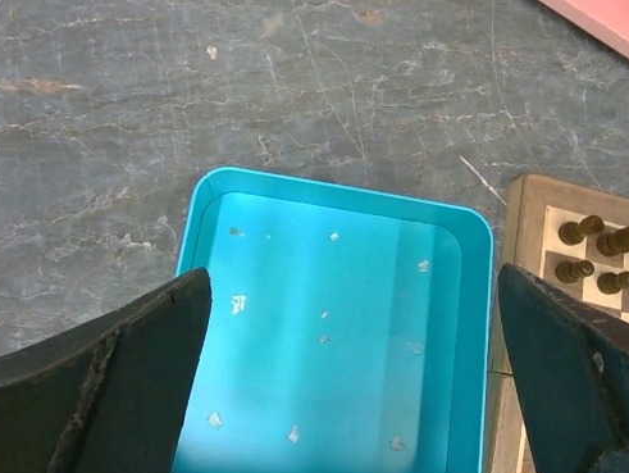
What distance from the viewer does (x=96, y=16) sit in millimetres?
368

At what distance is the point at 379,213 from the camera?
0.35m

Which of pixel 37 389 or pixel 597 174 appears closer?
pixel 37 389

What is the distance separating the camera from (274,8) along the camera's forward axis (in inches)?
15.07

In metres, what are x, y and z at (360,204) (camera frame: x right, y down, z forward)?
(0.031, -0.021, 0.330)

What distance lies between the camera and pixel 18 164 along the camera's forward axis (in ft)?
1.12

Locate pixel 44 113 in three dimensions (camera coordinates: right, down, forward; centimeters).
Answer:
(-18.1, -8.3, 35.0)

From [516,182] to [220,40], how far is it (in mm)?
243

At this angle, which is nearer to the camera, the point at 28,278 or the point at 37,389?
the point at 37,389

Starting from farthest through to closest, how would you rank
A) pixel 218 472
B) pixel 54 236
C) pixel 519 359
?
1. pixel 54 236
2. pixel 218 472
3. pixel 519 359

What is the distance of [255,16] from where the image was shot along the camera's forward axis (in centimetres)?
38.0

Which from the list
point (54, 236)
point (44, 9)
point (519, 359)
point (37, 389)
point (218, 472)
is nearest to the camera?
point (37, 389)

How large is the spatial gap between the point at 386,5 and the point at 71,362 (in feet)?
1.25

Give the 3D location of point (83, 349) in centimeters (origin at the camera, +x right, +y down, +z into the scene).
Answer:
(-4.0, 2.0, 9.2)

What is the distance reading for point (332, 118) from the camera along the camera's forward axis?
36.9cm

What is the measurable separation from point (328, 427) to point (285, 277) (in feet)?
0.33

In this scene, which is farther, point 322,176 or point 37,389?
point 322,176

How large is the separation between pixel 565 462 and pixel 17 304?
324 mm

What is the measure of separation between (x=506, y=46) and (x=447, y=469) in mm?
325

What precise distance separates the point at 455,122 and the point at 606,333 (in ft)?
1.03

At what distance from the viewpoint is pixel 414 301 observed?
344mm

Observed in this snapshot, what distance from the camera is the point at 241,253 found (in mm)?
341

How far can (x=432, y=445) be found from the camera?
1.073 ft
